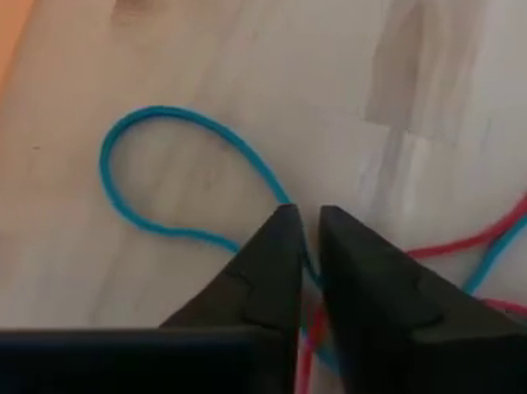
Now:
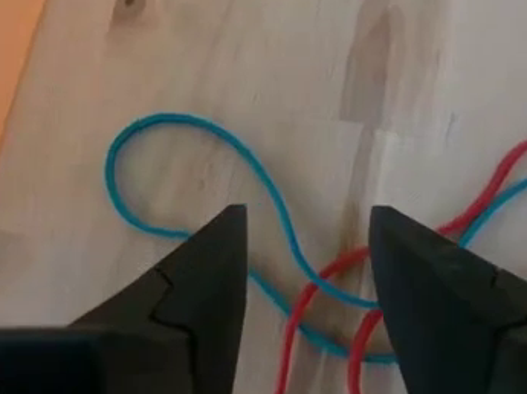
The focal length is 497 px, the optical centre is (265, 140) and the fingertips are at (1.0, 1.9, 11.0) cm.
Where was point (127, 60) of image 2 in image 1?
[131, 45]
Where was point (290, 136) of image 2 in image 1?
[310, 136]
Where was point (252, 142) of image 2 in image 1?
[259, 141]
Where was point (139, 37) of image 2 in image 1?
[147, 20]
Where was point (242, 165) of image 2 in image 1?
[251, 165]
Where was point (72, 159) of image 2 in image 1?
[63, 152]
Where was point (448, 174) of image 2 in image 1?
[481, 183]
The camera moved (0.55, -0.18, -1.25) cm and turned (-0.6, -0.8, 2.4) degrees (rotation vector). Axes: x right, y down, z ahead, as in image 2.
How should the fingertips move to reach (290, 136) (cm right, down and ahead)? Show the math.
Match in image 1: (310, 136)
Lens distortion: small
Without the rotation = (310, 136) rotated by (0.6, 0.8, -2.4) degrees = (317, 129)
Parallax in x = 317 − 290 = 27 px
Pixels from centre = 317 − 265 = 52 px
Depth = (focal length × move right − pixels from centre × move ahead) / parallax = (497 × 0.55 − 52 × (-1.25)) / 27 = (273.35 − (-65)) / 27 = 338.35 / 27 = 12.5 cm
Right of the camera = (x − centre x) × depth / focal length = (290 − 265) × 12.5 / 497 = 0.6 cm
Down from the camera = (y − centre y) × depth / focal length = (136 − 140) × 12.5 / 497 = -0.1 cm
Offset = (right, down, depth) − fingertips = (0.6, -0.1, 12.5) − (1.0, 1.9, 11.0) = (-0.4, -2.0, 1.5) cm
Between the fingers? no
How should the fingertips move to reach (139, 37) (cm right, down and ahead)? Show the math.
Match in image 1: (147, 20)
Lens distortion: small
Without the rotation = (147, 20) rotated by (0.6, 0.8, -2.4) degrees = (149, 20)
Parallax in y = 20 − 37 = -17 px
Pixels from centre = 20 − 140 = -120 px
Depth = (focal length × move down − pixels from centre × move ahead) / parallax = (497 × (-0.18) − (-120) × (-1.25)) / (-17) = (-89.46 − 150) / (-17) = -239.46 / (-17) = 14.1 cm
Right of the camera = (x − centre x) × depth / focal length = (139 − 265) × 14.1 / 497 = -3.6 cm
Down from the camera = (y − centre y) × depth / focal length = (37 − 140) × 14.1 / 497 = -2.9 cm
Offset = (right, down, depth) − fingertips = (-3.6, -2.9, 14.1) − (1.0, 1.9, 11.0) = (-4.6, -4.8, 3.1) cm
Between the fingers? no
